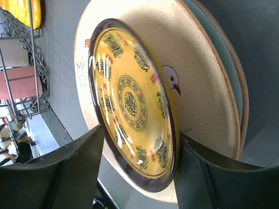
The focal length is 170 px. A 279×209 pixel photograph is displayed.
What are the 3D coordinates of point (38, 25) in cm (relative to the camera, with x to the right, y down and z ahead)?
(-20.8, -16.6, 34.9)

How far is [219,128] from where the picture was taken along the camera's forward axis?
3.98 inches

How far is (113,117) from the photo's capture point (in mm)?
196

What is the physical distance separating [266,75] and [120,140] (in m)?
0.145

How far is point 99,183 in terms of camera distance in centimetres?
38.9

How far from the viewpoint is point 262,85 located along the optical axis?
0.109 meters

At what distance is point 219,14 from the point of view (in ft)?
0.376

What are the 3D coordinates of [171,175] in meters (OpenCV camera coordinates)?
(0.022, 0.048, 0.117)

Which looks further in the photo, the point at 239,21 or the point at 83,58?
the point at 83,58

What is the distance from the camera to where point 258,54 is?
0.345 ft

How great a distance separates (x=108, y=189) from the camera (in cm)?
36.8

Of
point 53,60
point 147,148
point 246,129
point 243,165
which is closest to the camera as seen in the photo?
point 243,165

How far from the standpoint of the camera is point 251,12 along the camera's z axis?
0.102 meters

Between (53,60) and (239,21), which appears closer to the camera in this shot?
(239,21)

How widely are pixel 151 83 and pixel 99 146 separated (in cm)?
6.3

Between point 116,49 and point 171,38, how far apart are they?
0.053 m

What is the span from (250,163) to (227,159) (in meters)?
0.070

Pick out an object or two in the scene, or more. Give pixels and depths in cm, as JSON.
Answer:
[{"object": "small yellow patterned plate", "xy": [131, 100], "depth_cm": 15.6}, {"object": "cream bird-painted plate", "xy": [196, 78], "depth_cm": 10.6}, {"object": "pale green plate", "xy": [226, 65], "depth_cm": 9.0}]
